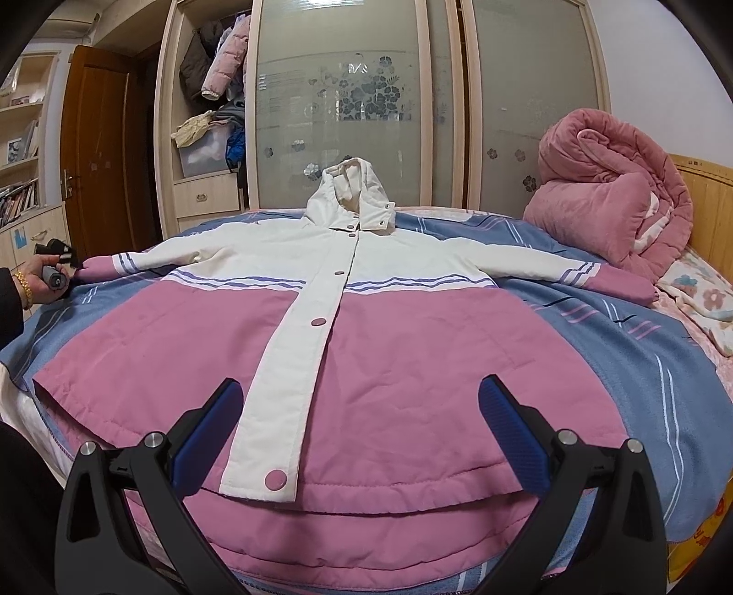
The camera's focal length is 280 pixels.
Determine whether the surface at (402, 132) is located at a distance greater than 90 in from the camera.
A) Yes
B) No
B

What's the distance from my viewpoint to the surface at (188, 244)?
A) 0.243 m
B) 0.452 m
B

